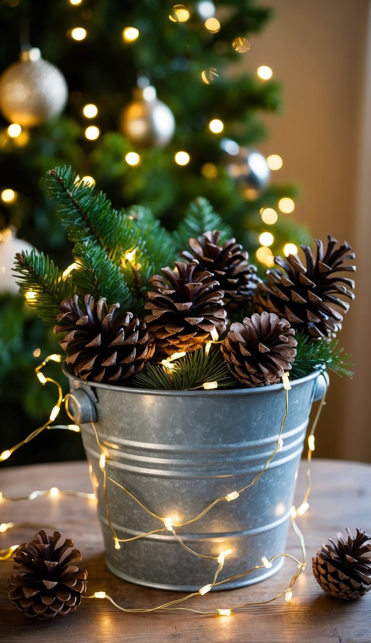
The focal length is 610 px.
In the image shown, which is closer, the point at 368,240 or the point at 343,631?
the point at 343,631

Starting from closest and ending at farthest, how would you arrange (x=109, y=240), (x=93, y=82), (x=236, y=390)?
(x=236, y=390)
(x=109, y=240)
(x=93, y=82)

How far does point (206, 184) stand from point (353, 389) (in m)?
0.75

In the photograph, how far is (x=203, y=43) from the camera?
1481mm

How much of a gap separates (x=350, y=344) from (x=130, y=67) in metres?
0.96

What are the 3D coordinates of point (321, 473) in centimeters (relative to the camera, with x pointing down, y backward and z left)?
(21, -81, -18)

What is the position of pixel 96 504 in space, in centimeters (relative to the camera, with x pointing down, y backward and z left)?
(18, -61, 9)

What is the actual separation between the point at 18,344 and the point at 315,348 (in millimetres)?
812

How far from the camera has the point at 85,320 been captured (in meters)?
0.51

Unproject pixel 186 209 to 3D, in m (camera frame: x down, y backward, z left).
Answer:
(-0.27, -1.47, 0.00)

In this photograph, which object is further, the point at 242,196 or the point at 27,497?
the point at 242,196

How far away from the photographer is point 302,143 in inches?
73.2

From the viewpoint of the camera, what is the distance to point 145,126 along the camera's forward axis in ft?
4.22

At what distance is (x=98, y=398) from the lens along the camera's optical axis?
54cm

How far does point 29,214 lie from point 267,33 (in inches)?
37.8

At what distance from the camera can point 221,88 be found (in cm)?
152

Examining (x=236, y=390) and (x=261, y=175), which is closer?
(x=236, y=390)

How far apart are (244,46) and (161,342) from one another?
1206mm

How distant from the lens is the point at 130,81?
1.45 metres

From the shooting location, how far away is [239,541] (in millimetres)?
552

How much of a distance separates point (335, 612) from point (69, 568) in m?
0.23

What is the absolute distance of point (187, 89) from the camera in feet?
4.95

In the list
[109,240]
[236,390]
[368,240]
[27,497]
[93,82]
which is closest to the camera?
[236,390]
